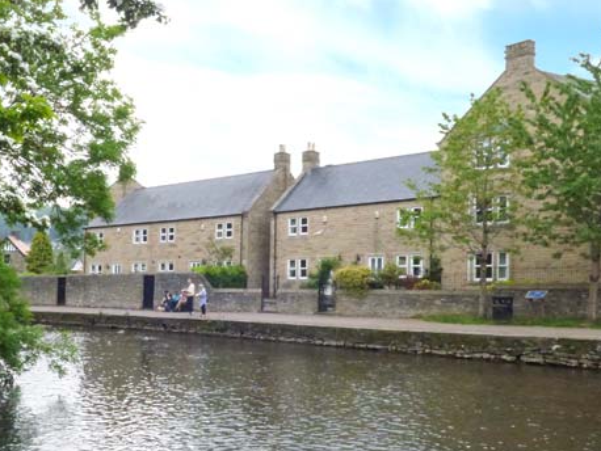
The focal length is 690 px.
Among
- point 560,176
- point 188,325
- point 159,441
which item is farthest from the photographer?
point 188,325

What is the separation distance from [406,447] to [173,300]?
29.5 metres

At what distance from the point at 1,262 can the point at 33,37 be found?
7.47 metres

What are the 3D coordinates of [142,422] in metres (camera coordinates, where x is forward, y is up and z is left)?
(13.06, -3.78, 3.03)

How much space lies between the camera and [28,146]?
12.5 m

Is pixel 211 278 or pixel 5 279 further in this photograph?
pixel 211 278

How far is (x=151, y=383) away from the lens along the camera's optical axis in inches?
690

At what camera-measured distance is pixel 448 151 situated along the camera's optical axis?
2951 centimetres

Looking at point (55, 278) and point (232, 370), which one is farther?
point (55, 278)

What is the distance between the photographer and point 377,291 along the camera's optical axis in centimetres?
3343

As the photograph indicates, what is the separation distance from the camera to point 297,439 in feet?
38.8

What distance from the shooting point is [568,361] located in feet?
67.1

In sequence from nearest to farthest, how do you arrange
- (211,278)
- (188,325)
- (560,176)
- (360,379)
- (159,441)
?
1. (159,441)
2. (360,379)
3. (560,176)
4. (188,325)
5. (211,278)

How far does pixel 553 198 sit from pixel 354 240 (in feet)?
47.3

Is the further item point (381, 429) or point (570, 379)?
point (570, 379)

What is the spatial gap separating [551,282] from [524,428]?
59.6ft

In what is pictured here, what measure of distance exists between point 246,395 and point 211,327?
49.8ft

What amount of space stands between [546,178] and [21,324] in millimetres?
18864

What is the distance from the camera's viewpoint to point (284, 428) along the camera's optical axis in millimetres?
12709

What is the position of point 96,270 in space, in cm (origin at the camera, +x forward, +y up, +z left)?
(5965, -396, 1783)

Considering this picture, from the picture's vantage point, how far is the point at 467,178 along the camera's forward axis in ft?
92.9

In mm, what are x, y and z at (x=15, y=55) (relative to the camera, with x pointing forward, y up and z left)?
(6266, 1559, 2620)

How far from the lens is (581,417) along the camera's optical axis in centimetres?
1355
